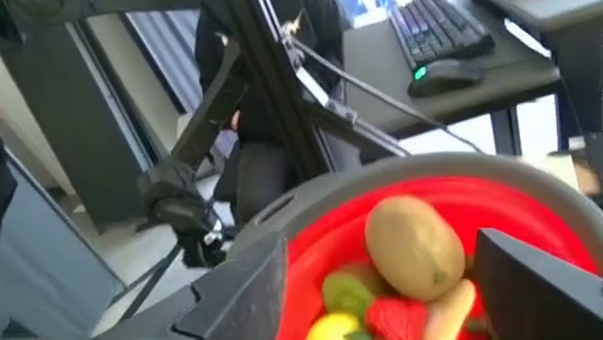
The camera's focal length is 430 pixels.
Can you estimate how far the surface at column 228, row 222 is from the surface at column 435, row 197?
489 mm
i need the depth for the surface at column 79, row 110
2536 mm
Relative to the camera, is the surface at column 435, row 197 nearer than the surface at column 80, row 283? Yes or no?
yes
